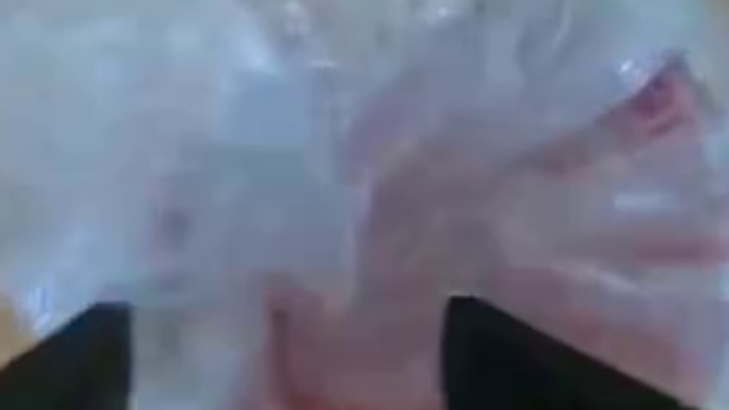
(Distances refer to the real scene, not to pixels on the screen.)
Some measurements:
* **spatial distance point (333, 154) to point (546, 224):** 2.2 inches
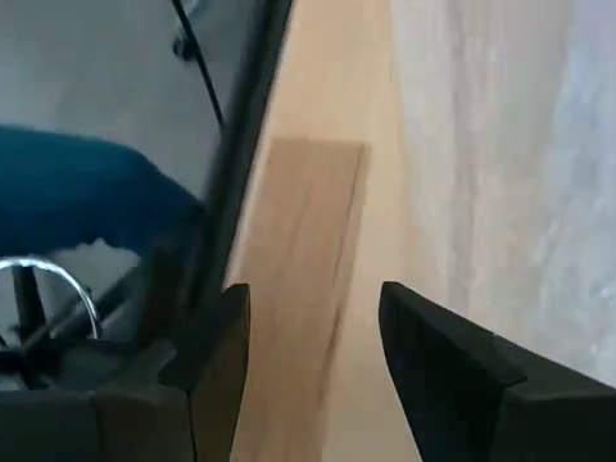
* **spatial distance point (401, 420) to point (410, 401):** 3.1 inches
